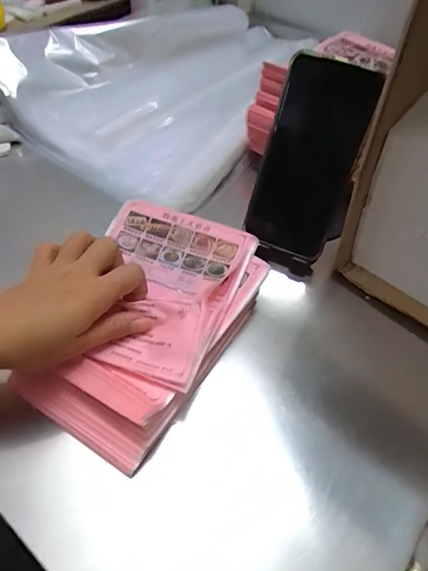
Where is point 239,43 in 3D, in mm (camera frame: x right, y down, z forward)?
(41, -387, 679)

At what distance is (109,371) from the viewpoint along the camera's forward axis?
30.2cm

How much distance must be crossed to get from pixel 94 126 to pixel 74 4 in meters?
0.207

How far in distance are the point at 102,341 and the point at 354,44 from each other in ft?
1.465

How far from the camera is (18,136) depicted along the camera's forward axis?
51.7 cm

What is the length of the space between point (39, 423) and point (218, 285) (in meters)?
0.188

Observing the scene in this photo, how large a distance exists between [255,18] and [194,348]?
0.621 meters

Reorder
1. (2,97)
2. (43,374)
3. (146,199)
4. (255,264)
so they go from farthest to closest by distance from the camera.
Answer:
1. (2,97)
2. (146,199)
3. (255,264)
4. (43,374)

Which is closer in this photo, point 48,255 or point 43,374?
point 43,374

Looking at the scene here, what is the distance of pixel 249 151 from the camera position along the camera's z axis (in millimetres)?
483

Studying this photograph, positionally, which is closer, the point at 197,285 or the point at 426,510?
the point at 426,510

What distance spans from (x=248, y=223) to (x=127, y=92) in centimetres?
27.8

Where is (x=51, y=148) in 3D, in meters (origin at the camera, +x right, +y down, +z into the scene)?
(-0.200, -0.169, 0.523)

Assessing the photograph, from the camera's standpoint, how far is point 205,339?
316mm

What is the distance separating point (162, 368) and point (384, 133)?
230 mm

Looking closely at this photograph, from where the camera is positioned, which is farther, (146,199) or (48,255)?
(146,199)

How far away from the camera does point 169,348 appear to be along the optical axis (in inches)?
12.14

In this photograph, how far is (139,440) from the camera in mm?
282

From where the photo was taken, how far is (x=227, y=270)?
355mm

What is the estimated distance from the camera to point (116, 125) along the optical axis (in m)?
0.505

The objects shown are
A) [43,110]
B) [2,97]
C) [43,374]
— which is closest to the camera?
[43,374]

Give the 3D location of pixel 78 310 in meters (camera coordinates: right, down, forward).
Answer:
(-0.092, 0.017, 0.287)

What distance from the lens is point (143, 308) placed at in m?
0.322
